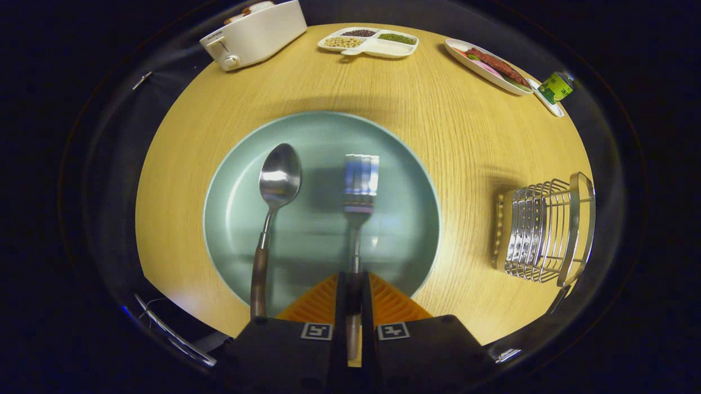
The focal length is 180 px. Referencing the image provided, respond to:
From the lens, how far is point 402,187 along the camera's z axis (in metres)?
0.15

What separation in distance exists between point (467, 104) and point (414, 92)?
74mm

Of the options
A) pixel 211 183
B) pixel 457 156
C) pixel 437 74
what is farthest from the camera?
pixel 437 74

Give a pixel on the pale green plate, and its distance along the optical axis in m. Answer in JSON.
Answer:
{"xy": [385, 140], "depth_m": 0.149}

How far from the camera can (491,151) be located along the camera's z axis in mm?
161

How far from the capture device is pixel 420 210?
0.14m

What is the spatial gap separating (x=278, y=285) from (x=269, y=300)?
0.85 inches

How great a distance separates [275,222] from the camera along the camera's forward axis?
16.1cm

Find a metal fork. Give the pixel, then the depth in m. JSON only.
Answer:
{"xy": [360, 186], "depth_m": 0.150}

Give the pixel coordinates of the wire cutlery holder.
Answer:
(545, 232)

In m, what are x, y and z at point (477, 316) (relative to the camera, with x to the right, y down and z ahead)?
(0.143, 0.153, 0.125)

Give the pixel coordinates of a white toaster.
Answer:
(256, 33)

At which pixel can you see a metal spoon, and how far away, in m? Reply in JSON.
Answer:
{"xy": [275, 191], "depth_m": 0.157}

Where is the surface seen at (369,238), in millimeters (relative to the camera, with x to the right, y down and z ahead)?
(16, 40, 153)

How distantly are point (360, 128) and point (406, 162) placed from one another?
0.172 ft

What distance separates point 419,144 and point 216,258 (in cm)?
23.6

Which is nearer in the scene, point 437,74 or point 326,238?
point 326,238

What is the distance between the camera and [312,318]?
74 millimetres

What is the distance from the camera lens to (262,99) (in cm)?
19.8

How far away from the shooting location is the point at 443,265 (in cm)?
14.7

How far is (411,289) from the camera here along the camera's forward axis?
0.402 ft

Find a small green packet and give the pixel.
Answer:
(556, 86)

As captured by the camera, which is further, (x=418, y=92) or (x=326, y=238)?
(x=418, y=92)
